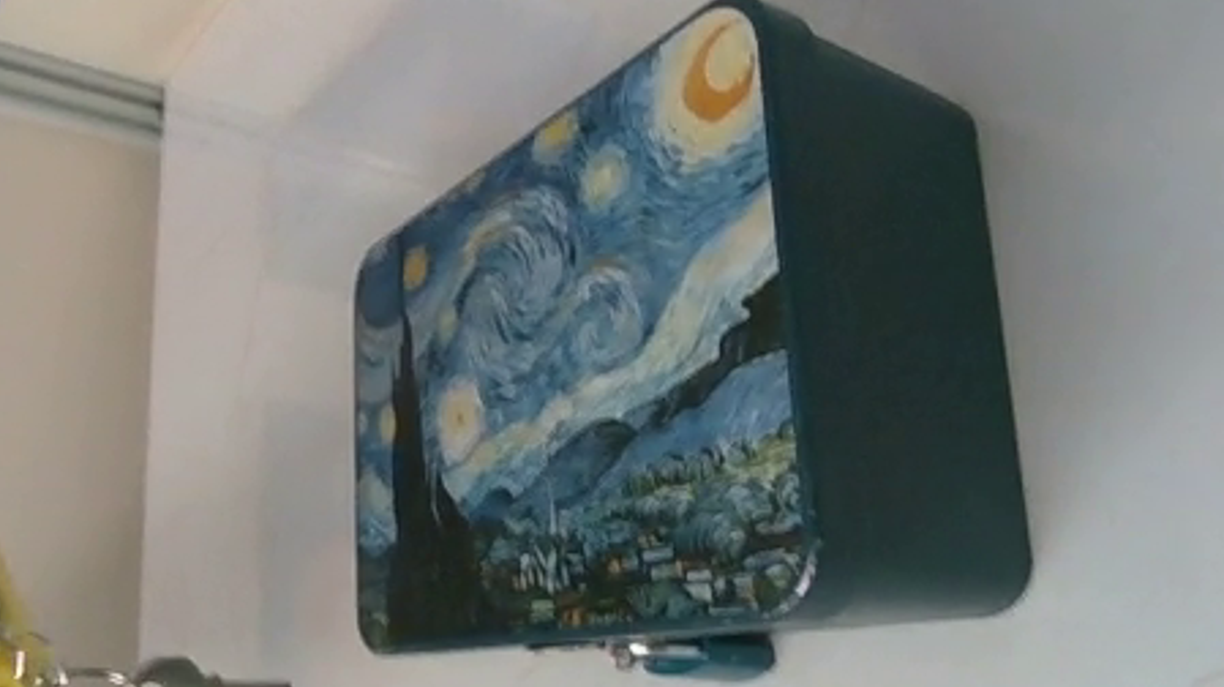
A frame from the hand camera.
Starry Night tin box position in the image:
(688, 333)
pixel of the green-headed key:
no green-headed key in this image
